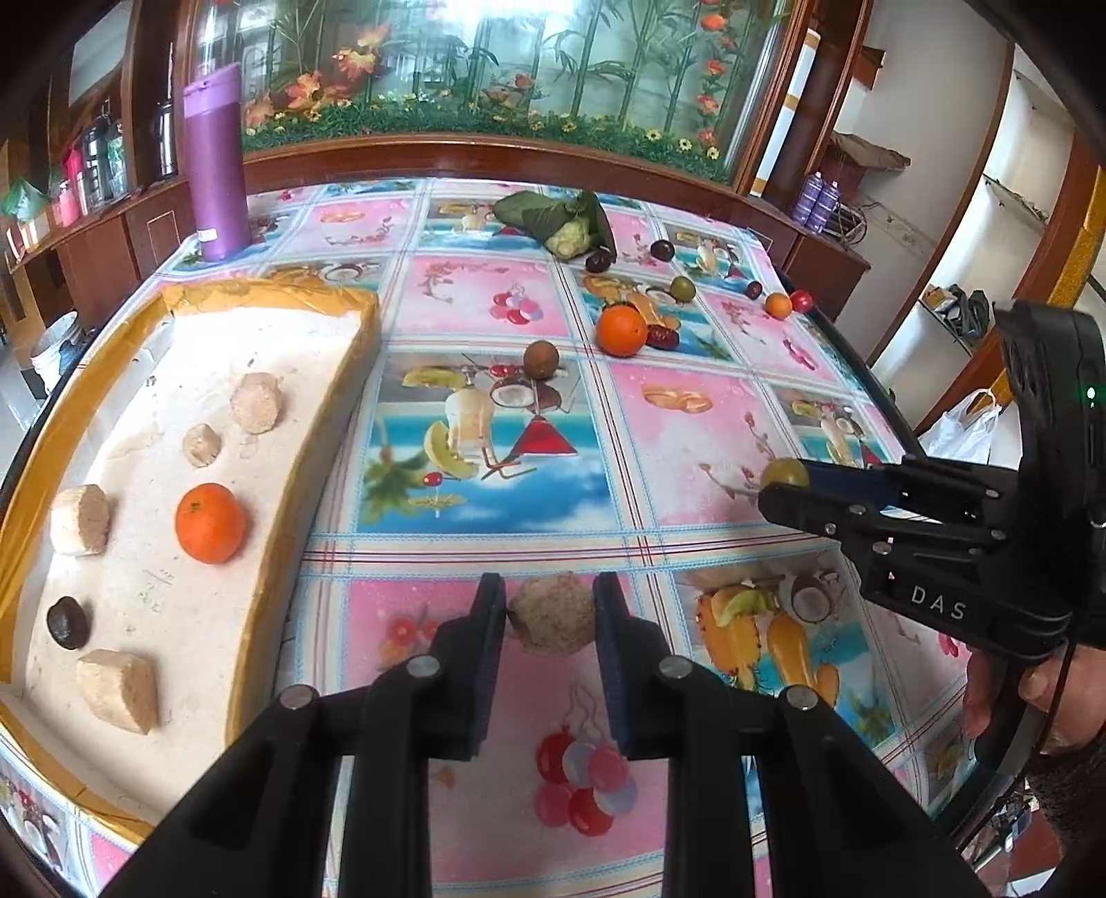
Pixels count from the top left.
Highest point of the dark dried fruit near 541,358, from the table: 21 mm
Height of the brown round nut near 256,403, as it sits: 28 mm
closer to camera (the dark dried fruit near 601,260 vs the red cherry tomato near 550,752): the red cherry tomato
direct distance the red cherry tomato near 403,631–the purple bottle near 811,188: 1629 mm
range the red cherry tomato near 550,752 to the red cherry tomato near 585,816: 30 mm
